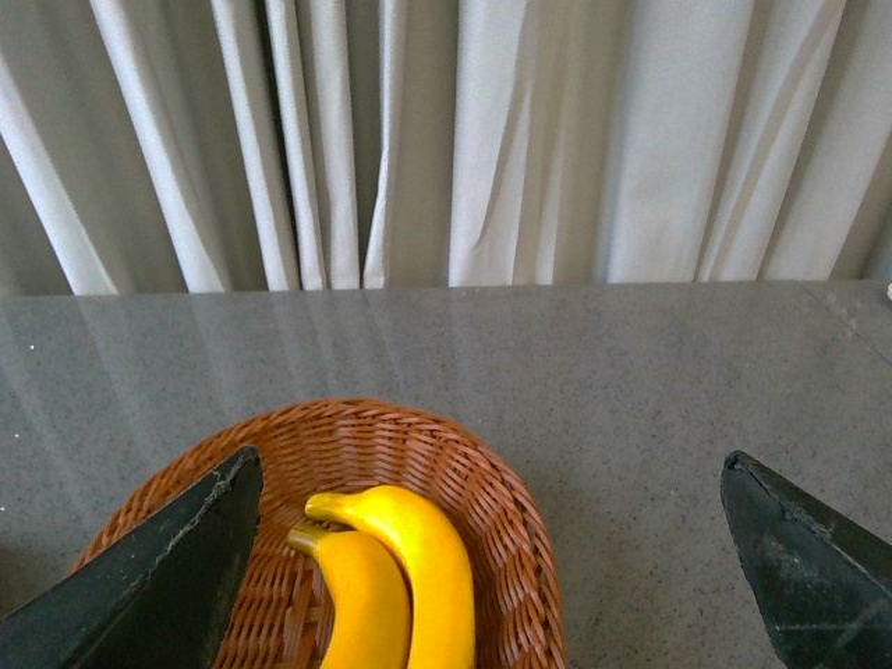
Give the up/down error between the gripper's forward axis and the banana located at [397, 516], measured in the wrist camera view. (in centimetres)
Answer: down: 17.9
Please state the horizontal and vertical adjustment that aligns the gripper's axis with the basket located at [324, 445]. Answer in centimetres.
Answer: left: 9.1, down: 18.0
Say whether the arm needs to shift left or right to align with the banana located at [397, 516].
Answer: left
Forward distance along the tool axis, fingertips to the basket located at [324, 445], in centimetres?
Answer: 21.4
